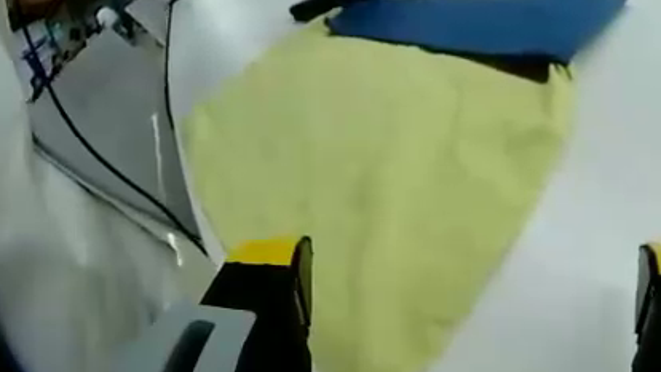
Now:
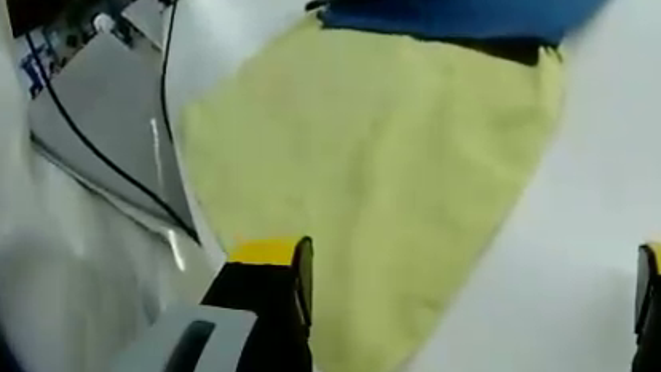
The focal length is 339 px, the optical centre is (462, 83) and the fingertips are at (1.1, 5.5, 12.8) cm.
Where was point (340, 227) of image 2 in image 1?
[350, 241]
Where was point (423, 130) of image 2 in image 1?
[432, 143]
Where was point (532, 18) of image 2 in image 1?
[541, 33]
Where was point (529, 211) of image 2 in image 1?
[538, 229]
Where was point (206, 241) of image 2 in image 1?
[212, 251]
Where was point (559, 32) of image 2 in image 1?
[569, 50]
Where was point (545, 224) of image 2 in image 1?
[554, 242]
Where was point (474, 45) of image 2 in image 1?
[483, 59]
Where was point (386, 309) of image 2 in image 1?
[397, 324]
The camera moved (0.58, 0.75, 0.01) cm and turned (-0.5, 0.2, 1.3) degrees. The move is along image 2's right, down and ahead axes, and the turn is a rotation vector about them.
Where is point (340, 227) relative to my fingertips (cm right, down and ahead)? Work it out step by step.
Same point in image 1: (350, 241)
Lens distortion: noticeable, but triangulation still works here
Without the rotation = (350, 241) rotated by (0.5, -0.2, -1.3) degrees = (353, 240)
Parallax in x = 353 − 340 = 13 px
Pixels from centre = 353 − 462 = -109 px
Depth = (focal length × move right − pixels from centre × move ahead) ÷ parallax = (339 × 0.58 − (-109) × 0.01) ÷ 13 = (196.62 − (-1.09)) ÷ 13 = 197.71 ÷ 13 = 15.2 cm
Right of the camera ≈ -6.1 cm
Down from the camera ≈ 7.2 cm
Offset = (right, down, depth) − fingertips = (-6.1, 7.2, 15.2) − (1.1, 5.5, 12.8) = (-7.2, 1.7, 2.4) cm
Is that point where the fingertips would close? no
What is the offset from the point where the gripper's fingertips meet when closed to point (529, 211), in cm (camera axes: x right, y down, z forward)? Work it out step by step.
Same point in image 1: (538, 229)
Lens distortion: too large to triangulate
Depth by eye ≈ 14.4 cm
Right of the camera ≈ 3.0 cm
Down from the camera ≈ 5.8 cm
Offset = (right, down, depth) − fingertips = (3.0, 5.8, 14.4) − (1.1, 5.5, 12.8) = (1.9, 0.3, 1.6) cm
Is that point where the fingertips would close? no
